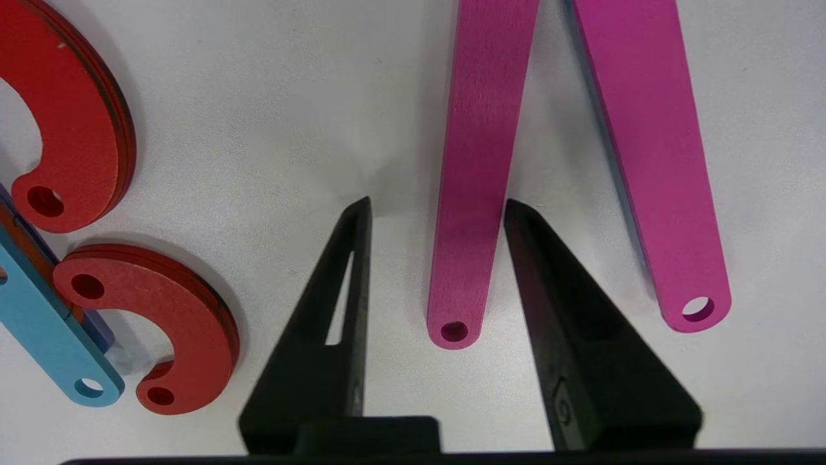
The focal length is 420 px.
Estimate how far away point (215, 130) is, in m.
0.12
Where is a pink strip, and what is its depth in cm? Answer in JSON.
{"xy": [494, 28], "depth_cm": 9.6}
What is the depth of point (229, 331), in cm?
14.3
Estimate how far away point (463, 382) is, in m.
0.16
